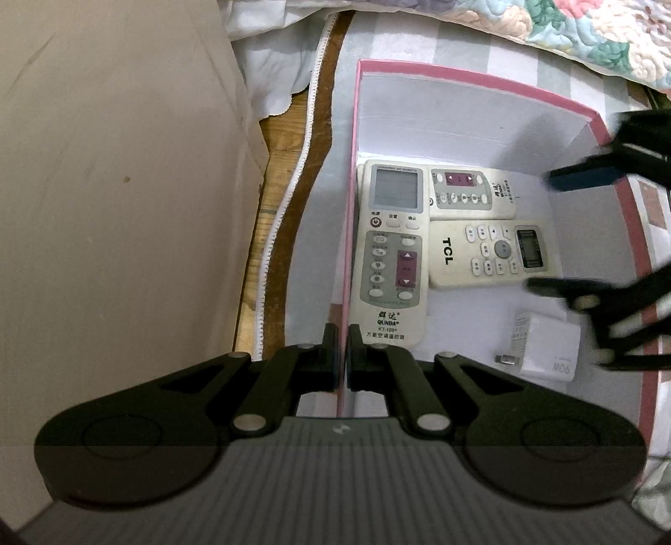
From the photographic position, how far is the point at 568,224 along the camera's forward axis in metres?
0.232

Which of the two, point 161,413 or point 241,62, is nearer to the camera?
point 161,413

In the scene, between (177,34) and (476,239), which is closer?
(177,34)

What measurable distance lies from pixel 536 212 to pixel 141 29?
0.326 meters

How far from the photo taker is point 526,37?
0.727 ft

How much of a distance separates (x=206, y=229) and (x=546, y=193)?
0.308 meters

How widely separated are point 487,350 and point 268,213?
0.703 feet

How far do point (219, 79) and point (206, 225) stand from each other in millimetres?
93

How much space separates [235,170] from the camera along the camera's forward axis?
214mm

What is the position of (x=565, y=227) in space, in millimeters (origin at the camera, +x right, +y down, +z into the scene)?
(212, -32, 236)

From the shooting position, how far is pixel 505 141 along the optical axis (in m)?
0.231

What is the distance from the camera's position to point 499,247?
0.757 feet

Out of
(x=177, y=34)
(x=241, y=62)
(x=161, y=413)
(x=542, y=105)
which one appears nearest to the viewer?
(x=161, y=413)

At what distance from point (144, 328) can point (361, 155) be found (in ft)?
0.743

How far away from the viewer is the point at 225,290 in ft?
0.729

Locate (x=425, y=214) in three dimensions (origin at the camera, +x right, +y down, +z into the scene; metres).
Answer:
(0.064, -0.035, 0.222)

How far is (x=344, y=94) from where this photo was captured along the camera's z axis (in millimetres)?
284

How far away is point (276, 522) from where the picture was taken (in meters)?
0.035

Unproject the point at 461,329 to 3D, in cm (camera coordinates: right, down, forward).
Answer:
(9.2, 5.0, 22.1)

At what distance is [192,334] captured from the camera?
174mm

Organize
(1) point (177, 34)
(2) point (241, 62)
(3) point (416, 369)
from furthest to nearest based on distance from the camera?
(2) point (241, 62) → (1) point (177, 34) → (3) point (416, 369)

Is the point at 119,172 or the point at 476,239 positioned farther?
the point at 476,239

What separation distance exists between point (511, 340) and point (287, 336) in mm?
176
